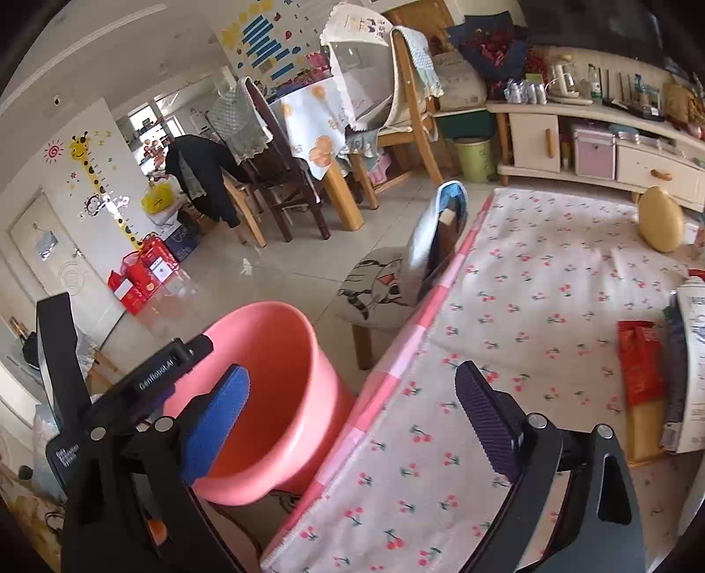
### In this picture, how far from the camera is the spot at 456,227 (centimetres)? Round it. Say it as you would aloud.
Forty-two centimetres.

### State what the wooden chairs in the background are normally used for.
Sitting on

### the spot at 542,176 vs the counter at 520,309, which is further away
The spot at 542,176.

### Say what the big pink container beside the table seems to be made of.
It seems to be made of plastic.

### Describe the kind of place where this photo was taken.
It looks like a lived-in room of a home, with a dining area in the background.

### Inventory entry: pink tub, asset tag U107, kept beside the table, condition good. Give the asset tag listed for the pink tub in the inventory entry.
The asset tag listed for the pink tub is U107.

